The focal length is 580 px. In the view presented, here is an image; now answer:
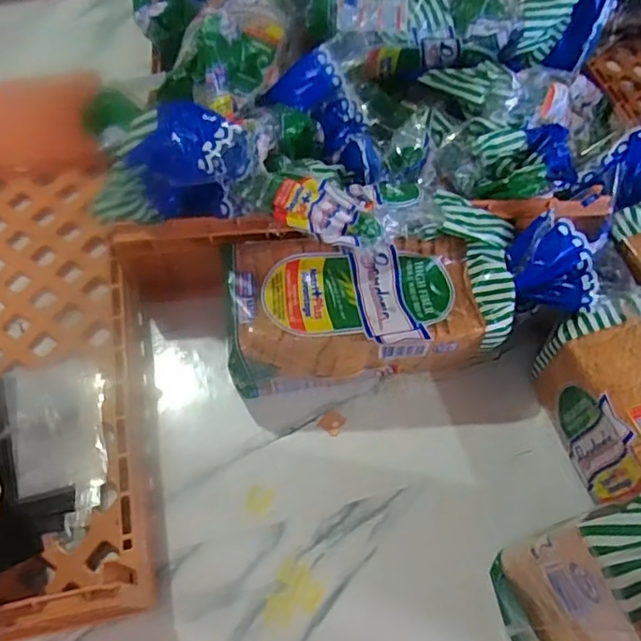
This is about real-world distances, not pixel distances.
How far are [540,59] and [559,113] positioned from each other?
0.11 m

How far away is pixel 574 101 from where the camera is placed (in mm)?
684

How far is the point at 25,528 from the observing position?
1.682 ft

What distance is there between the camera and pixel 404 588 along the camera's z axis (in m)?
0.52

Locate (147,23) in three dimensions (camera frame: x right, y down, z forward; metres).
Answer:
(-0.212, -0.364, 0.709)

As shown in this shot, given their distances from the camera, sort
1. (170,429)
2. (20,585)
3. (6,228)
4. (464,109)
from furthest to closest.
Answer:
(6,228)
(464,109)
(170,429)
(20,585)

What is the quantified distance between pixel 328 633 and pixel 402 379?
0.24 meters

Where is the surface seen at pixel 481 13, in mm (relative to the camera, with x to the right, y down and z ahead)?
(181, -345, 650)

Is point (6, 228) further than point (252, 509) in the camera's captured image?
Yes

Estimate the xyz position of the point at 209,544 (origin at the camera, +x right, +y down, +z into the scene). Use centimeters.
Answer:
(-10.1, 20.4, 52.5)

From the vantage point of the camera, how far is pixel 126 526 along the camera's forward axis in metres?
0.47

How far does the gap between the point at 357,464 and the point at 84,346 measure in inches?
12.48

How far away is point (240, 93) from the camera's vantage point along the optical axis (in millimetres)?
597

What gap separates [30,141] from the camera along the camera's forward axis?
72.1 cm

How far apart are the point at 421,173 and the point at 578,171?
18.2 centimetres

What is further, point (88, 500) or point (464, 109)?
point (464, 109)

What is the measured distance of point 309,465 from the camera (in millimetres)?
559

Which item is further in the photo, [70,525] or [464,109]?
[464,109]

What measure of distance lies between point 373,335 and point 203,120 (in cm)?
22.9

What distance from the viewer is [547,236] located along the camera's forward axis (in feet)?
1.74

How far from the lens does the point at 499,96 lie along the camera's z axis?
594 mm

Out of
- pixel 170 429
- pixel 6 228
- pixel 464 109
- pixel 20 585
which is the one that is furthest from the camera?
pixel 6 228

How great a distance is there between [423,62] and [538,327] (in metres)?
0.34
